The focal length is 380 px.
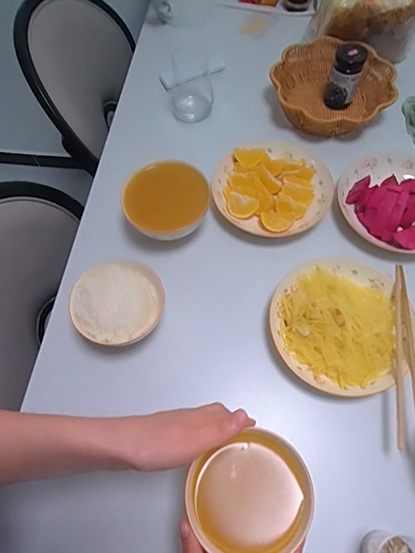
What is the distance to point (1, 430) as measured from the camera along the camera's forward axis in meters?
0.306

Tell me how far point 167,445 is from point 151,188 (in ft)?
1.395

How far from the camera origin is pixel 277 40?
0.934 metres

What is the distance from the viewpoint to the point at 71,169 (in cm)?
188.7

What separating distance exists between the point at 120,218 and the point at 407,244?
486 millimetres

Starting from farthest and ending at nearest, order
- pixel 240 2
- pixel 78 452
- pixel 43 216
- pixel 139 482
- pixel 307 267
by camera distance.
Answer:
pixel 240 2 → pixel 43 216 → pixel 307 267 → pixel 139 482 → pixel 78 452

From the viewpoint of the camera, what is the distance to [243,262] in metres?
0.690

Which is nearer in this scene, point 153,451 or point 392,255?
point 153,451

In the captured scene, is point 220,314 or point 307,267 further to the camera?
point 220,314

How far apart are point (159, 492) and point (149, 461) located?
0.242 m

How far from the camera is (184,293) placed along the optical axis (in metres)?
0.701

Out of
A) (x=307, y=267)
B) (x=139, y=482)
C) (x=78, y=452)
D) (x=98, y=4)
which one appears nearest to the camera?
(x=78, y=452)

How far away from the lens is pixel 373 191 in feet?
2.066

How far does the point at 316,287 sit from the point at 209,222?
0.218 meters

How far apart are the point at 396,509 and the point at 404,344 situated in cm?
21.4

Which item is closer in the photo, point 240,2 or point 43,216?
point 43,216

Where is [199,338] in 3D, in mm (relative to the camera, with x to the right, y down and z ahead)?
(-15, 117, 707)

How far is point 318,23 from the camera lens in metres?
0.830

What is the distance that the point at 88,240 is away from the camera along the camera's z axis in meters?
0.675

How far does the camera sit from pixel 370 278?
1.926 feet

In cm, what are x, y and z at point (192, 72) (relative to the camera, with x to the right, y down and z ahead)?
(-3.2, -44.1, 82.2)

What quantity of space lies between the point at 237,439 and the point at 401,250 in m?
0.416

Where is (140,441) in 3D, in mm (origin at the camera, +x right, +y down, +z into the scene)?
(-56, 138, 313)
